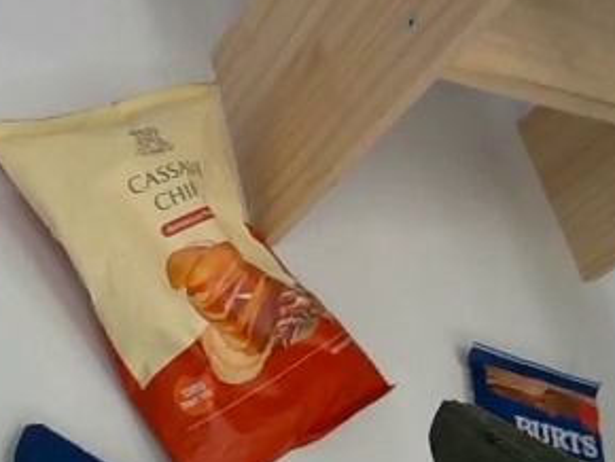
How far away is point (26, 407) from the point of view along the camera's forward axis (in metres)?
0.47

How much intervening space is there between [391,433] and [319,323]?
0.11 meters

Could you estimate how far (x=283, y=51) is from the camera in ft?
2.12

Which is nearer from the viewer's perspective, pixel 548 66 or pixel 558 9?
pixel 548 66

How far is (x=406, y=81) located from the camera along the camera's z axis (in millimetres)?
528

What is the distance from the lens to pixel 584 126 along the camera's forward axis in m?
0.89

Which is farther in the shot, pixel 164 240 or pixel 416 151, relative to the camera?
pixel 416 151

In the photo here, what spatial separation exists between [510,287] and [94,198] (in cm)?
43.2

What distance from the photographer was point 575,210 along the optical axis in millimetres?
889

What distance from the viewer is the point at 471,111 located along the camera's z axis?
92.9 centimetres

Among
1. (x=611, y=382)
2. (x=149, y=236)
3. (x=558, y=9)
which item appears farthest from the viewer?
(x=611, y=382)

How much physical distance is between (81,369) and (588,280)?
559mm

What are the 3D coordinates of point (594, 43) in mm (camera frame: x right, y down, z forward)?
(205, -133, 638)

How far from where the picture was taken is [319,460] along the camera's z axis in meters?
0.57

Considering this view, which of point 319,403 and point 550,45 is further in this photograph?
point 550,45

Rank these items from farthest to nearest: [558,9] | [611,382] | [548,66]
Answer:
[611,382] > [558,9] > [548,66]

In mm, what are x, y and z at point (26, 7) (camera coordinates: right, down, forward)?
(-224, -178, 655)

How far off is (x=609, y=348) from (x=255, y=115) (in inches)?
16.56

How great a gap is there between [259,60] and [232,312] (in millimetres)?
232

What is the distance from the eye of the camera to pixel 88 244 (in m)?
0.50

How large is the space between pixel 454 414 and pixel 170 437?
0.38 meters

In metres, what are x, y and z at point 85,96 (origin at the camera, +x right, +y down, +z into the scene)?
(-0.172, -0.104, 0.638)

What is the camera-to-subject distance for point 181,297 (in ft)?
1.70
